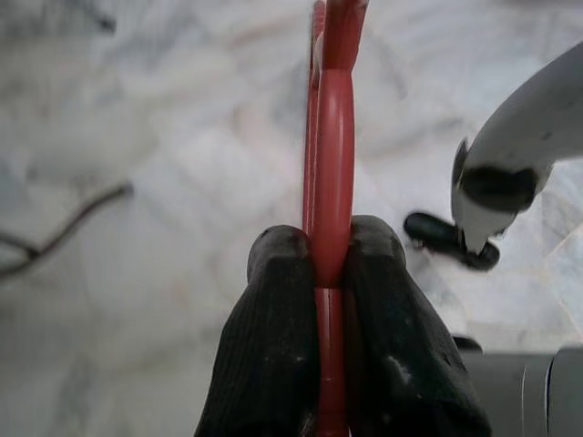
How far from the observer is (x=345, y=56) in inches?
3.29

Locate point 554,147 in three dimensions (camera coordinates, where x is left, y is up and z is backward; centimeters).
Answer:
(-19.9, 5.4, -28.4)

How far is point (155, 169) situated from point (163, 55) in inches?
12.52

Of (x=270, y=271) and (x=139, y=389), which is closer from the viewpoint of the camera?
(x=270, y=271)

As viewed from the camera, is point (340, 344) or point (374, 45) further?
point (374, 45)

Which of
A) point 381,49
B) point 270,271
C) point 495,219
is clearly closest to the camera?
point 270,271

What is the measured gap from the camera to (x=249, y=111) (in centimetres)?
89.4

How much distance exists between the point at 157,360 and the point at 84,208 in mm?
395

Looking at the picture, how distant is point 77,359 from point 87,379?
0.05 meters

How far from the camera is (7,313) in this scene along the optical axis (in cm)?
84.7

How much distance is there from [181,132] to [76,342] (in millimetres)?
534

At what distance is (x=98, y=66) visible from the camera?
0.97m

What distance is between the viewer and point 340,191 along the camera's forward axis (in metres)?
0.08

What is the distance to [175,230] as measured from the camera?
839mm

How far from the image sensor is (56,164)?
2.968ft

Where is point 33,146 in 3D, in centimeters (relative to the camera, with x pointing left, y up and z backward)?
(65.8, 17.9, -92.5)

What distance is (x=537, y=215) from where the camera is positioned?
0.74m

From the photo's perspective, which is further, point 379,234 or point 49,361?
point 49,361

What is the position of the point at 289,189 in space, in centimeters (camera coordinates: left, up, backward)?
(1.4, 6.2, -83.4)

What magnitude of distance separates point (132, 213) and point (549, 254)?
0.89 meters

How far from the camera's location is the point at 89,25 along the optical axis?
1.02 metres

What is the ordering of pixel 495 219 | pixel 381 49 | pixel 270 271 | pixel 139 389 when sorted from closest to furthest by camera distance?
1. pixel 270 271
2. pixel 495 219
3. pixel 139 389
4. pixel 381 49

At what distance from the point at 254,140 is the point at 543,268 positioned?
2.156 feet
